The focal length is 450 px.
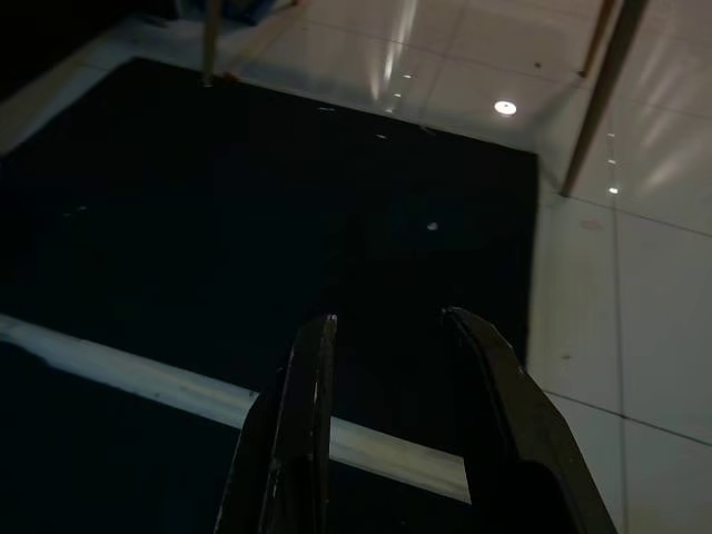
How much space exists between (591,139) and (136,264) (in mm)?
1002

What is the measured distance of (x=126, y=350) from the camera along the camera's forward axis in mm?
791

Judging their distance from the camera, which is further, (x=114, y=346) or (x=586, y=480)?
(x=114, y=346)

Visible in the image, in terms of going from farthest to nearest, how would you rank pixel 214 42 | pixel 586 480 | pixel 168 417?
pixel 214 42
pixel 168 417
pixel 586 480

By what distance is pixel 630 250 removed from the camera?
1.017 metres

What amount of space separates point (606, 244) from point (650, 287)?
12.7 centimetres

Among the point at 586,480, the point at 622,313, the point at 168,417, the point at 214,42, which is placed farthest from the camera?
the point at 214,42

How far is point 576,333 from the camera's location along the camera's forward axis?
2.893 feet

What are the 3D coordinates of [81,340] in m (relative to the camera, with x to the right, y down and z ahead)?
(-0.487, 0.140, 0.803)

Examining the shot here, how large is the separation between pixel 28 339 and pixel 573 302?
1030mm

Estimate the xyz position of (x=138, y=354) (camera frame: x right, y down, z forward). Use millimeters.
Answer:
(-379, 161, 788)

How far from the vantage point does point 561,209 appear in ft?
3.532

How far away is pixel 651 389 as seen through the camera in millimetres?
826

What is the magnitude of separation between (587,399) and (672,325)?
0.879 ft

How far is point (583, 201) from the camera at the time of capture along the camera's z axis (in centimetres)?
110.0

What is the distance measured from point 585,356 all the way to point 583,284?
0.167 m

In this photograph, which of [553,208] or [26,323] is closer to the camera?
[26,323]

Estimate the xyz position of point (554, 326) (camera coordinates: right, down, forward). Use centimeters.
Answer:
(38.7, 12.6, 88.4)

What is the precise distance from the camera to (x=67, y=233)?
932 mm

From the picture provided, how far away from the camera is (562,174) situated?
1155 mm

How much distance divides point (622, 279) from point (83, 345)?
1067 mm

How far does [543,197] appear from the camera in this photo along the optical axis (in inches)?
43.09
